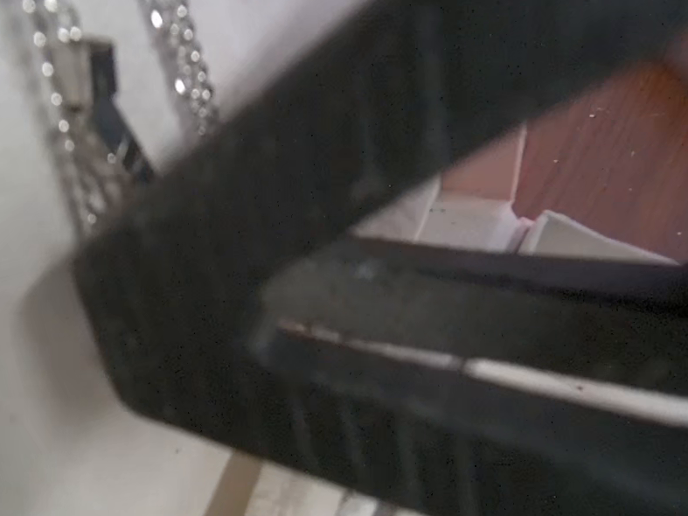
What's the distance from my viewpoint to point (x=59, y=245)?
~6.0 centimetres
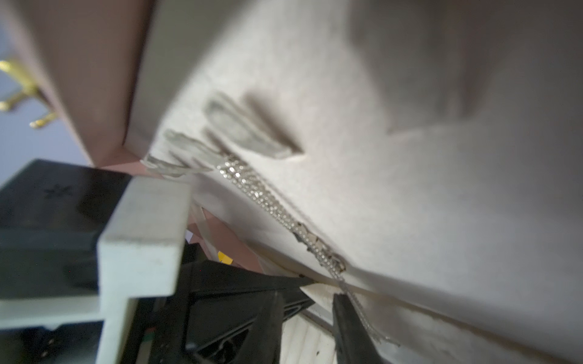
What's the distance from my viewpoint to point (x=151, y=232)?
~7.0 centimetres
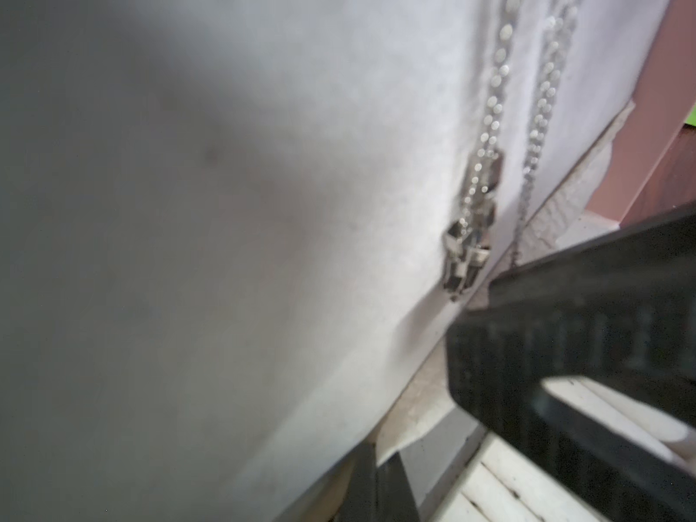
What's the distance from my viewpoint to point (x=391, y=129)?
~4.2 centimetres
